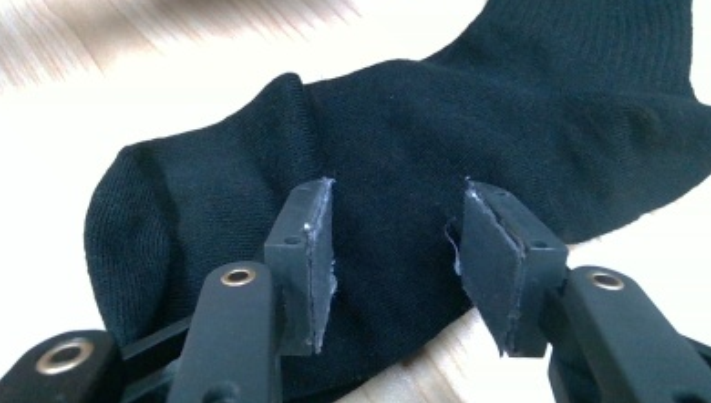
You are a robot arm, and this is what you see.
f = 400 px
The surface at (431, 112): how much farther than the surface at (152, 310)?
33 mm
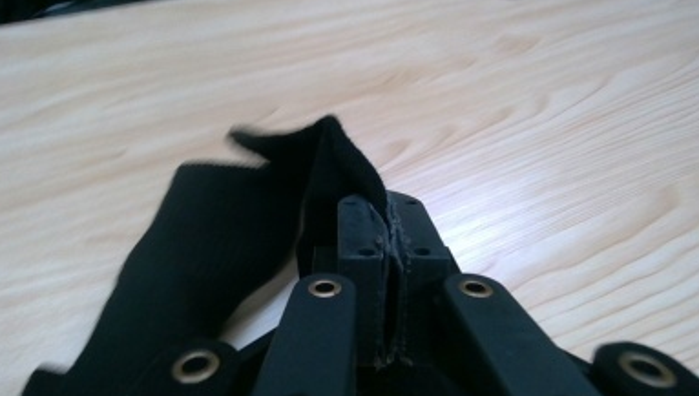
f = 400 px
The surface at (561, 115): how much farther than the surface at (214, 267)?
98 mm
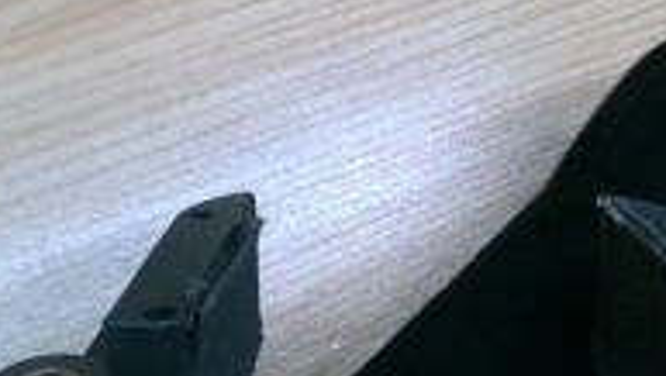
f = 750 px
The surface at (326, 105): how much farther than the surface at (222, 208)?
47 mm
